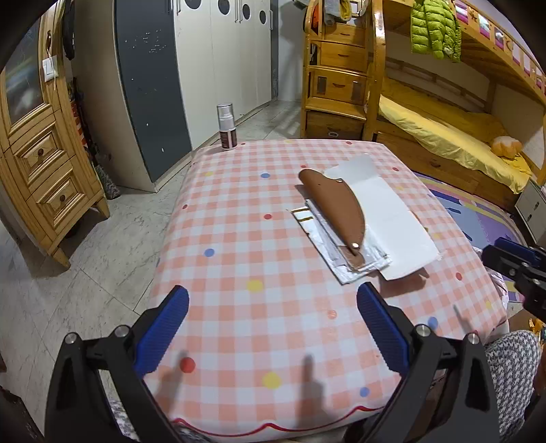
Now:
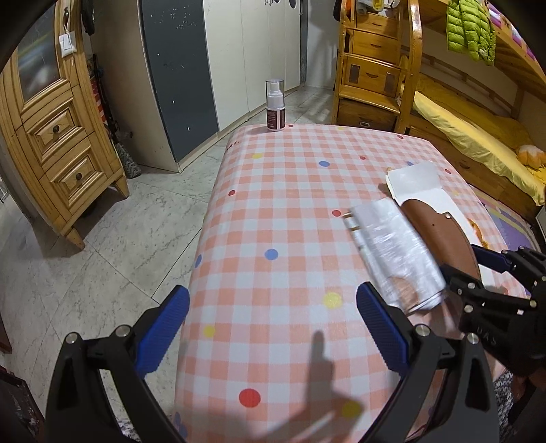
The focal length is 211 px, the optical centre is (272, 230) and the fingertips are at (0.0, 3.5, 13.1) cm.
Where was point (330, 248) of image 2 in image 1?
[257, 245]
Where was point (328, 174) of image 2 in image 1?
[267, 184]
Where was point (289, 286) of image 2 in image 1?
[221, 276]
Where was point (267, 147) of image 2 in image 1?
[219, 165]
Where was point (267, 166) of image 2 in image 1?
[216, 182]
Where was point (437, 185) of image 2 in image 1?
[372, 181]
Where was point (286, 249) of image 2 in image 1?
[221, 248]
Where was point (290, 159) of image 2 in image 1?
[236, 174]
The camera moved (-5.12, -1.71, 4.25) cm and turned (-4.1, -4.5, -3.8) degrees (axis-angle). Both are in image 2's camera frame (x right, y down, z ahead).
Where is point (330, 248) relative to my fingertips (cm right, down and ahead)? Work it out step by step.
Match in image 1: (257, 245)
Lens distortion: small
Corrected for the turn = (257, 245) rotated by (4.1, 4.5, 3.8) degrees = (273, 229)
Shift in x = 273 - 330 = -57 px
Pixels from centre = 273 - 272 = 1 px
Depth = (focal length · move right - pixels from centre · move ahead) / shift = (211 · (-5.12) - 1 · 4.25) / (-57) = (-1080.32 - 4.25) / (-57) = -1084.57 / (-57) = 19.0 cm
Right of the camera = (x - centre x) · depth / focal length = (330 - 272) · 19.0 / 211 = 5.2 cm
Down from the camera = (y - centre y) · depth / focal length = (248 - 230) · 19.0 / 211 = 1.6 cm
Offset = (right, down, depth) - fingertips = (5.2, 1.6, 19.0) - (0.0, 3.5, 13.1) = (5.2, -1.9, 5.9) cm
Between the fingers? no
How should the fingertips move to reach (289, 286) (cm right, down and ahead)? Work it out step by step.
Match in image 1: (221, 276)
Lens distortion: small
Corrected for the turn = (221, 276) rotated by (4.1, 4.5, 3.8) degrees = (236, 257)
Shift in x = 236 - 289 = -53 px
Pixels from centre = 236 - 272 = -36 px
Depth = (focal length · move right - pixels from centre · move ahead) / shift = (211 · (-5.12) - (-36) · 4.25) / (-53) = (-1080.32 - (-153)) / (-53) = -927.32 / (-53) = 17.5 cm
Right of the camera ≈ 1.5 cm
Down from the camera ≈ 4.8 cm
Offset = (right, down, depth) - fingertips = (1.5, 4.8, 17.5) - (0.0, 3.5, 13.1) = (1.5, 1.3, 4.4) cm
Between the fingers? no
